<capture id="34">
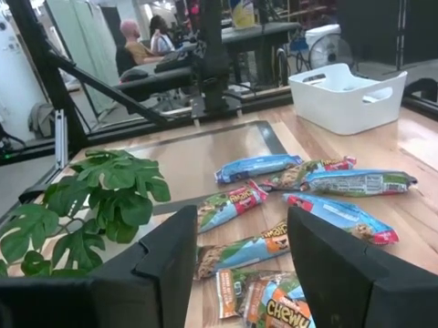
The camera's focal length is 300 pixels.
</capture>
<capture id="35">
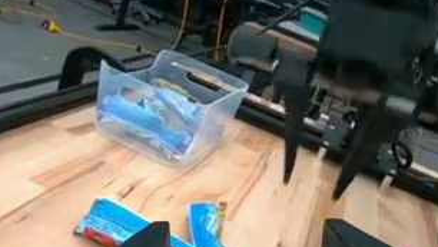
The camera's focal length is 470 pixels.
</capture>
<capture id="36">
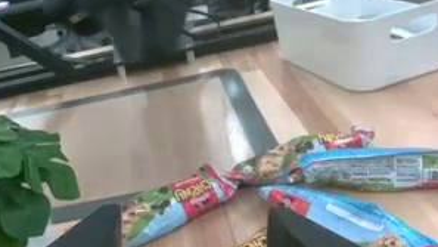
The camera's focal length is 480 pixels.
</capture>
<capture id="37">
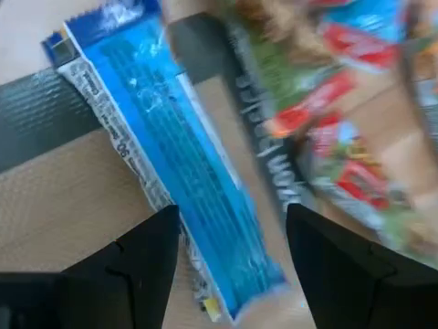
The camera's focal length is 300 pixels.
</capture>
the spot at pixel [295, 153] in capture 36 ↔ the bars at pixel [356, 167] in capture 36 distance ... 1.9 in
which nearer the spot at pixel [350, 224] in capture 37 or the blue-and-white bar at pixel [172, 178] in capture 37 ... the blue-and-white bar at pixel [172, 178] in capture 37
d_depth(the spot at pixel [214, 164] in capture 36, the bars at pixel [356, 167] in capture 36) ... 3.0 in
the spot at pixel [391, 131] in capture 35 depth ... 12.8 in
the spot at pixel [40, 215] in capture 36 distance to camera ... 9.5 in
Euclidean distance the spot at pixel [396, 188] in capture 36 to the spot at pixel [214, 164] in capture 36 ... 6.1 in
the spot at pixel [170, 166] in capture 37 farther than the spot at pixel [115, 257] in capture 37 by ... 1.4 in
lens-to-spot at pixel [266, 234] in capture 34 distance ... 12.0 in
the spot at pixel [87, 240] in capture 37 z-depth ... 4.1 in
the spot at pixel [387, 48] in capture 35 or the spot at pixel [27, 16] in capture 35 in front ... the spot at pixel [387, 48] in capture 35
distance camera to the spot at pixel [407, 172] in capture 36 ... 14.5 in
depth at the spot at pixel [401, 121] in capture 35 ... 12.6 in
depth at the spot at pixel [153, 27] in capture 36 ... 15.6 in
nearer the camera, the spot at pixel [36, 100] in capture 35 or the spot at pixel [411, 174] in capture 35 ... the spot at pixel [36, 100] in capture 35
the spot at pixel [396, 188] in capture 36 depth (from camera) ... 14.7 in
